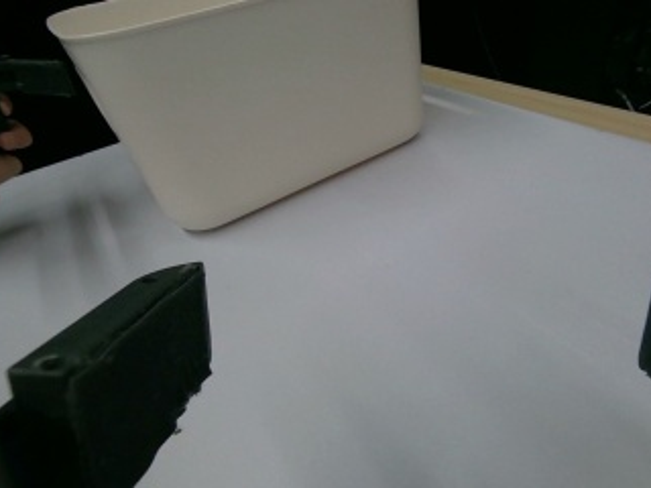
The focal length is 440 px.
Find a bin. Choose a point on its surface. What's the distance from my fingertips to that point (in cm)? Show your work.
Where the fingertips would meet: pixel (414, 269), depth ~ 11.2 cm
Bin: pixel (255, 100), depth ~ 30.3 cm
Forward = object depth - fingertip depth = 30.3 - 11.2 = 19.1 cm
Right of the fingertips ~ -9.4 cm
Down from the fingertips ~ -10.5 cm
Distance = sqrt(forward**2 + right**2 + down**2) = sqrt(19.1**2 + (-9.4)**2 + (-10.5)**2) = 23.7 cm
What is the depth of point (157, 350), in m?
0.062
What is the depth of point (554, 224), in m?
0.289
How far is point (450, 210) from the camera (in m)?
0.320
